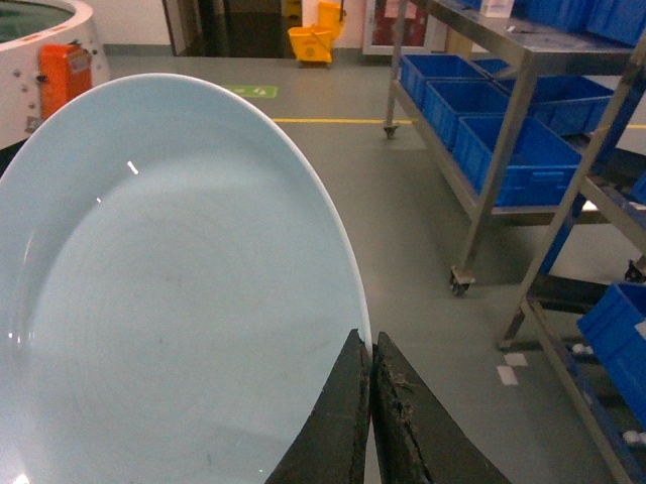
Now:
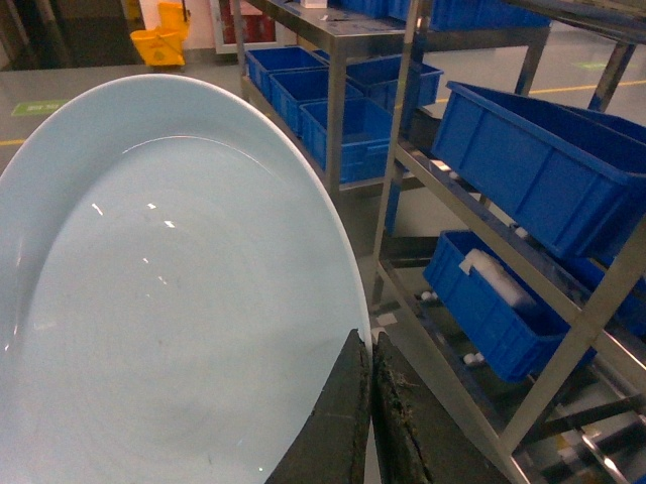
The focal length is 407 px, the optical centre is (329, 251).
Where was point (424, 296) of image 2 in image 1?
[576, 349]
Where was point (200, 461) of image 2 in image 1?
moved
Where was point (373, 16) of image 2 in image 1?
[566, 30]
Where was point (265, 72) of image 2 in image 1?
[422, 78]
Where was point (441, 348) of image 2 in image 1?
[595, 413]
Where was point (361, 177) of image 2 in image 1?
[518, 203]
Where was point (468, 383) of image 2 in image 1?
[630, 466]
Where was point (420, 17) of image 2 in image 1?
out of view
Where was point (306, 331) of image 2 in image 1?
moved
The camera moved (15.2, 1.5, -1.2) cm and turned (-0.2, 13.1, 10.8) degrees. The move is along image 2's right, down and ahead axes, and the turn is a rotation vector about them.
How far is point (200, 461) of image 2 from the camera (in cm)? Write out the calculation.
Same point in image 1: it moved, so can't triangulate
Depth: about 12.7 cm
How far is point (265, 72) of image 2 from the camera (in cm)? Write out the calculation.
Same point in image 1: (422, 78)
Lens distortion: small
With the camera's turn undone = (422, 78) rotated by (0.2, -13.1, -10.8) degrees = (295, 74)
Parallax in x = 295 - 265 = 30 px
Pixels from centre = 295 - 329 = -34 px
Depth = (focal length * move right - pixels from centre * move ahead) / parallax = (407 * 15.2 - (-34) * (-1.2)) / 30 = (6186.4 - 40.8) / 30 = 6145.6 / 30 = 204.9 cm
